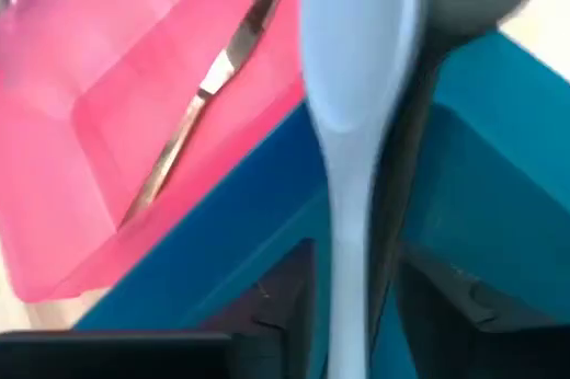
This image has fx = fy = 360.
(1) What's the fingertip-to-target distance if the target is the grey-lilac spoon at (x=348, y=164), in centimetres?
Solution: Around 3.2cm.
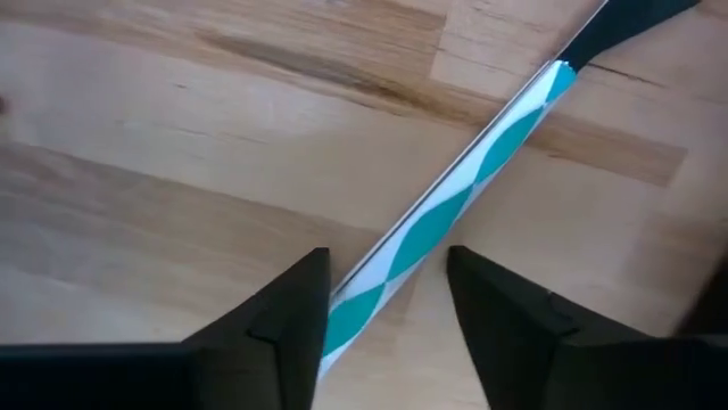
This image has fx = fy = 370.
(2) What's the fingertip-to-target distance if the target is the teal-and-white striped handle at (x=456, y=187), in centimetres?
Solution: Around 3.1cm.
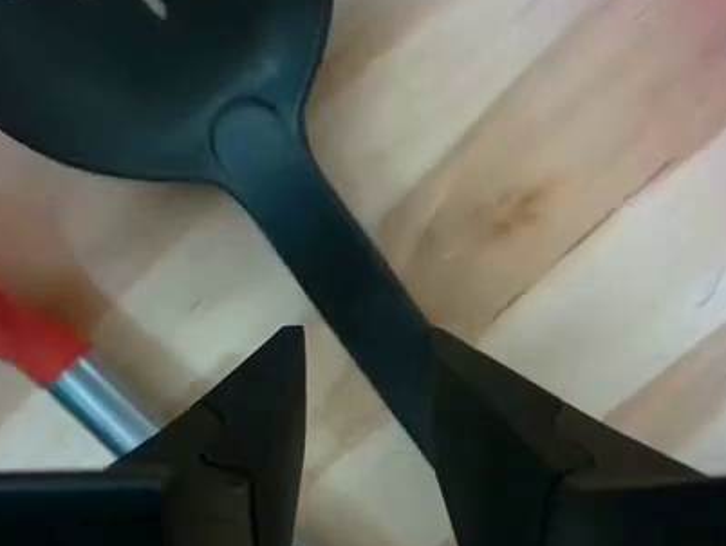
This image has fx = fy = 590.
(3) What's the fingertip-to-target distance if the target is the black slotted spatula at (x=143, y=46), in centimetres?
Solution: Around 7.1cm.
